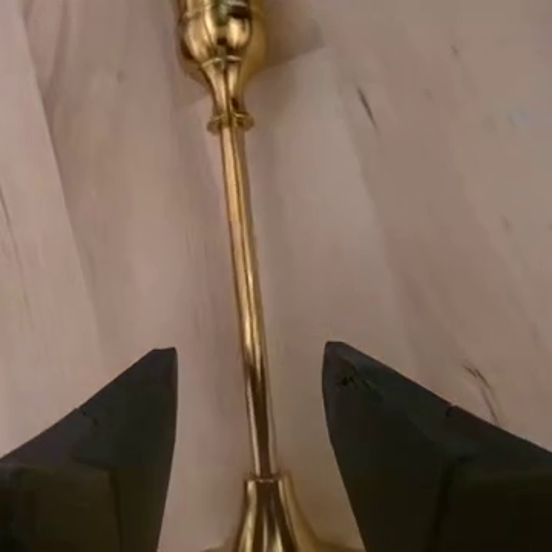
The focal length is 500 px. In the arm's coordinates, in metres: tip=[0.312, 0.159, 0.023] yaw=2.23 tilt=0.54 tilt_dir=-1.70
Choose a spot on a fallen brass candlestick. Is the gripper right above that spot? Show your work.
Fallen brass candlestick: at (243, 308)
Spot straight below the gripper: (294, 344)
Offset right in the picture ≈ -0.009 m
Offset up in the picture ≈ 0.011 m
Picture right, in the arm's axes = (cos(yaw), sin(yaw)) = (cos(2.23), sin(2.23)) = (-0.612, 0.790)
Picture up, in the arm's axes = (-sin(yaw), cos(yaw)) = (-0.790, -0.612)
Move = offset right * picture right + offset up * picture up = -0.009 * (-0.612, 0.790) + 0.011 * (-0.790, -0.612) = (-0.003, -0.014) m
Target = tip + move = (0.312, 0.159) + (-0.003, -0.014) = (0.309, 0.145) m
Distance to move = sqrt((-0.003)^2 + (-0.014)^2) = 0.014 m
Lined up (within 0.02 m)? 0.014 < 0.02, so yes
